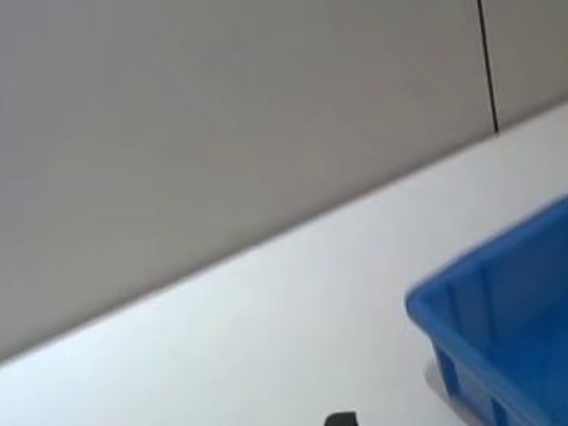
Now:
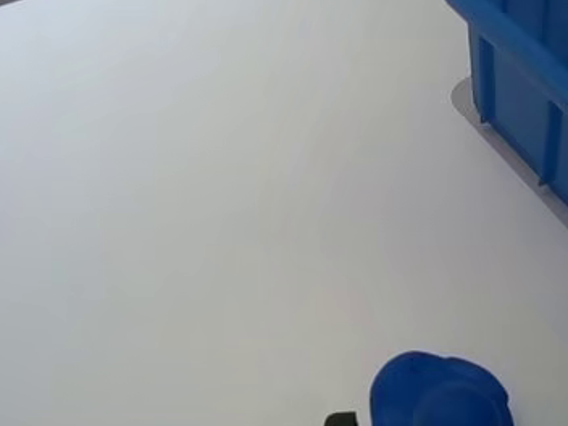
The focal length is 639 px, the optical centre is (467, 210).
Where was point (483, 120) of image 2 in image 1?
[450, 393]
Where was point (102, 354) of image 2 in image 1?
out of view
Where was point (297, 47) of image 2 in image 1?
[300, 348]
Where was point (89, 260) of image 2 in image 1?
out of view
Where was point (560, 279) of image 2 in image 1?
out of view
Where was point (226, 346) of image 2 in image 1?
out of view
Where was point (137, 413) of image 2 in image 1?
out of view
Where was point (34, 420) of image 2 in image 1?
out of view
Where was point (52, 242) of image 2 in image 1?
out of view
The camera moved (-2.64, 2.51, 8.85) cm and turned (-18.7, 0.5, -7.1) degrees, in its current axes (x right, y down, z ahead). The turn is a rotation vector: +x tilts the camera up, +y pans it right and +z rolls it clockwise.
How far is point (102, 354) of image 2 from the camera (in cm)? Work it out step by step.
In image 1: out of view, so can't triangulate
Depth ≈ 23.9 cm
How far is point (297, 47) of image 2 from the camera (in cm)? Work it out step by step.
In image 1: (300, 348)
Lens distortion: small
With the camera's turn undone = (300, 348) rotated by (18.7, -0.5, 7.1) degrees = (293, 116)
Parallax in y = 116 - 47 = 69 px
Pixels from centre = 116 - 210 = -94 px
Depth = (focal length × move down - pixels from centre × move ahead) / parallax = (639 × 2.51 - (-94) × 8.85) / 69 = (1603.89 - (-831.9)) / 69 = 2435.79 / 69 = 35.3 cm
